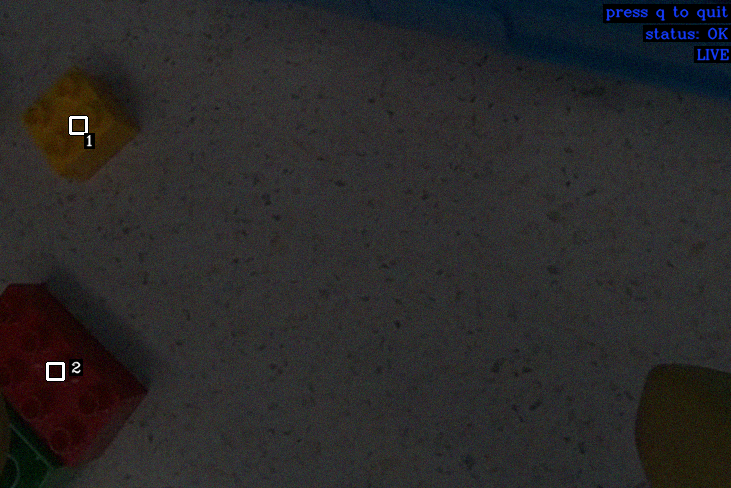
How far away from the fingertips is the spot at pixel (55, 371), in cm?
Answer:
Something like 18.6 cm.
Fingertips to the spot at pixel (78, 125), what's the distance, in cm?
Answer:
About 19.6 cm straight-line.
